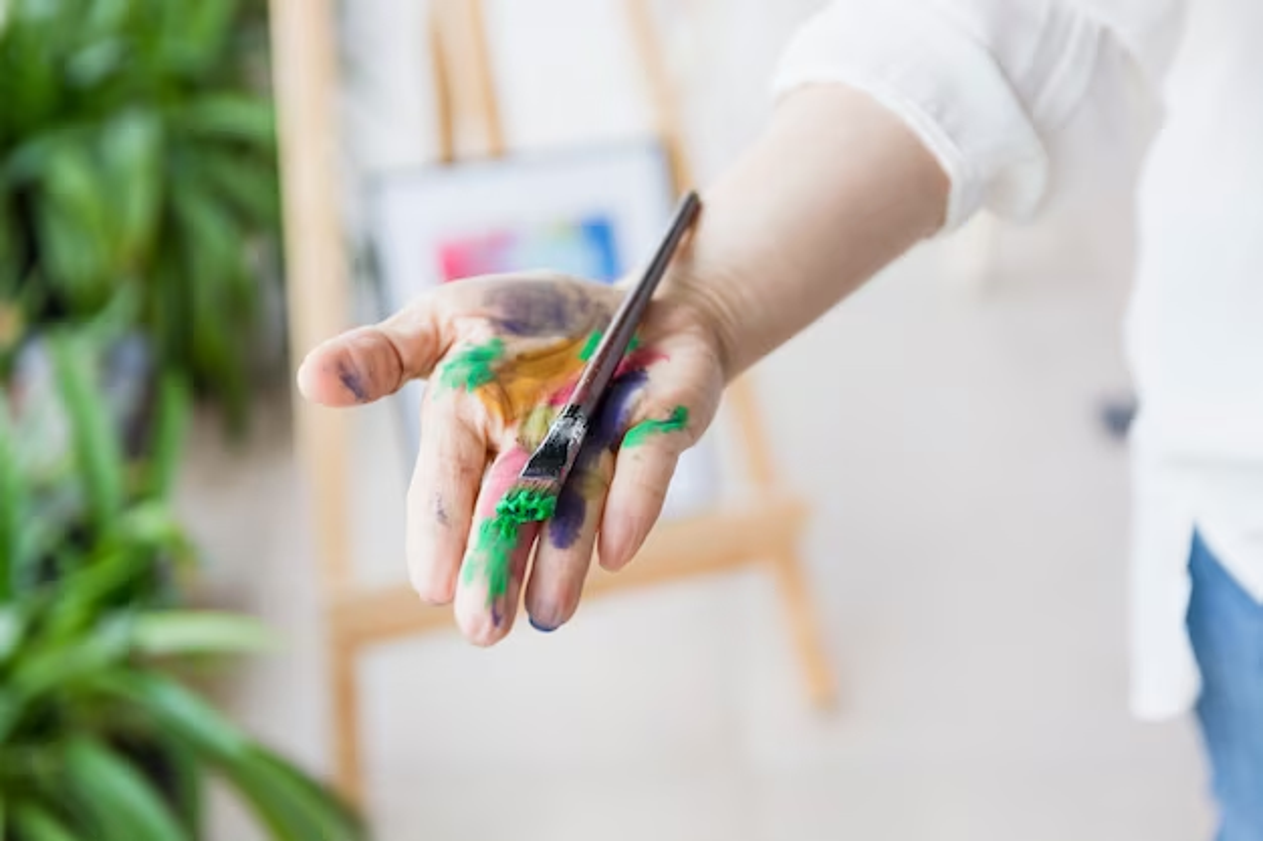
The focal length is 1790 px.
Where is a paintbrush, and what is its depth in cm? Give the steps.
Pixel: (594, 386)
Endpoints: (517, 519), (695, 192)
Apparent span = √((695 − 517)² + (519 − 192)²) = 372 px
Real span ≈ 14.0 cm
Depth = focal length × real span / apparent span = 1790 × 14.0 / 372 = 67.4 cm
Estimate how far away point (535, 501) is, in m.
0.645
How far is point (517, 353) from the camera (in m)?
0.718
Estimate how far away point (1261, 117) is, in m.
0.693
